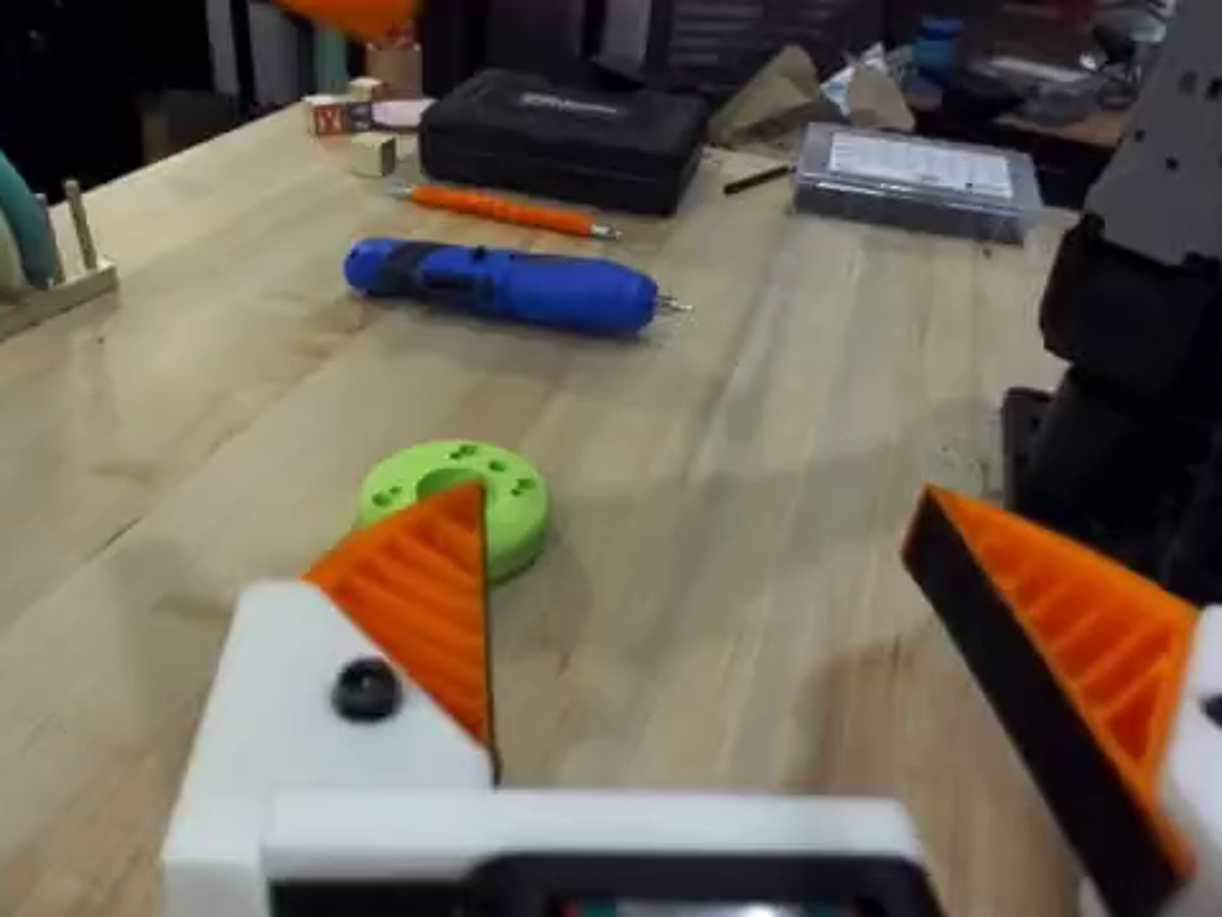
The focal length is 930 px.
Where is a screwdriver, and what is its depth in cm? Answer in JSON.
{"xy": [581, 294], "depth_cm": 57.6}
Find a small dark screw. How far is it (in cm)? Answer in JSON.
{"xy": [367, 696], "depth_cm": 12.9}
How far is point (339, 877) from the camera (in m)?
0.099
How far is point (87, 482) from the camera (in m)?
0.454
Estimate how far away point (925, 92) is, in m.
1.427
